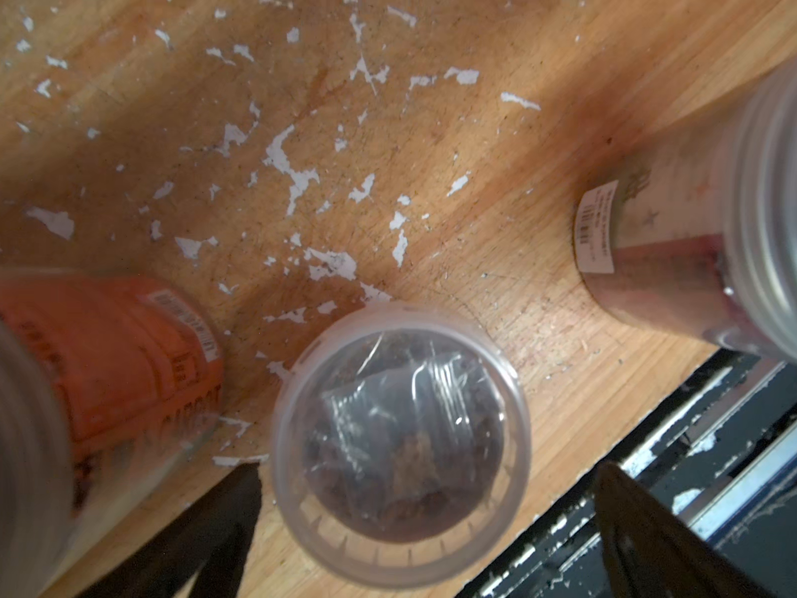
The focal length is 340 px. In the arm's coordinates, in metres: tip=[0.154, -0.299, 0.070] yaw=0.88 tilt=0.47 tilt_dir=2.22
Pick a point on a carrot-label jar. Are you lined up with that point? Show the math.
Carrot-label jar: at (119, 361)
Going straight down, the gripper lands at: (409, 408)
Error right in the image ≈ -0.078 m
Error up in the image ≈ 0.033 m
Image right, in the arm's axes = (cos(yaw), sin(yaw)) = (cos(0.88), sin(0.88)) = (0.637, 0.771)
Image up, in the arm's axes = (-sin(yaw), cos(yaw)) = (-0.771, 0.637)
Move = error right × image right + error up × image up = -0.078 × (0.637, 0.771) + 0.033 × (-0.771, 0.637) = (-0.075, -0.039) m
Goal = tip + move = (0.154, -0.299) + (-0.075, -0.039) = (0.079, -0.338) m
Distance to move = √((-0.075)² + (-0.039)²) = 0.085 m
Lined up (within 0.02 m)? 0.085 ≥ 0.02, so no
